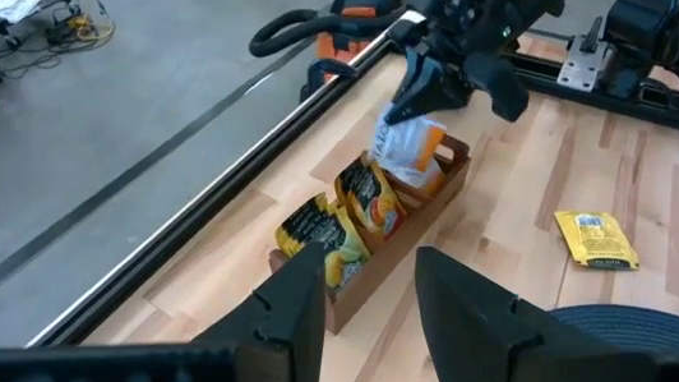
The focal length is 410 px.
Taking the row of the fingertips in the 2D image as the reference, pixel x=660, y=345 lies below it.
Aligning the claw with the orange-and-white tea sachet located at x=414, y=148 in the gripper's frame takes 2.7 inches to the right and 2.1 inches down.
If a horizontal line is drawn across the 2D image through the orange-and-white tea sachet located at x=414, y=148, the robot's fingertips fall below it.
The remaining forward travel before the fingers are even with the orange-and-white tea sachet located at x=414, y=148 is 13.0 inches.
